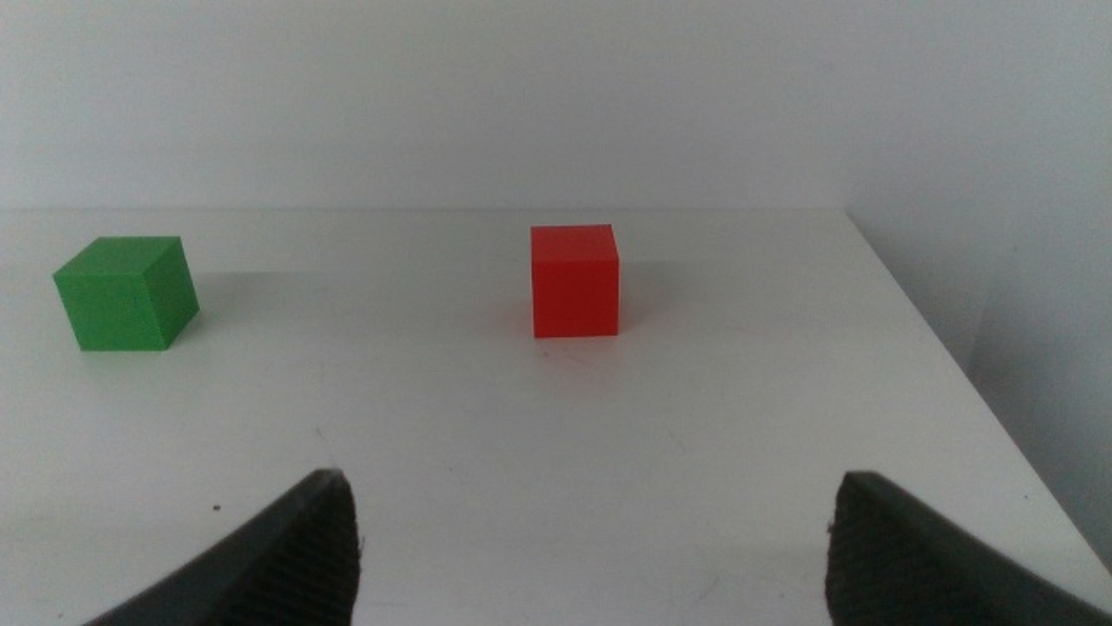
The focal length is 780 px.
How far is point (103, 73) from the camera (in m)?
0.612
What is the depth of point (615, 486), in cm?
36.1
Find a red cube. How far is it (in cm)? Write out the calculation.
Location: (577, 277)
Opposite edges: (573, 227), (577, 336)
Size in pixels = √((577 − 573)² + (336 − 227)²) = 109 px
Physical size ≈ 6.5 cm
Distance = focal length × physical size / size in pixels = 780 × 6.5 / 109 = 46.5 cm
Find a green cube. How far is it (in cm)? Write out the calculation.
Location: (127, 291)
Opposite edges: (126, 237), (126, 350)
Size in pixels = 350 − 237 = 113 px
Physical size ≈ 6.8 cm
Distance = focal length × physical size / size in pixels = 780 × 6.8 / 113 = 46.9 cm
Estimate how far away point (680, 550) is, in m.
0.328
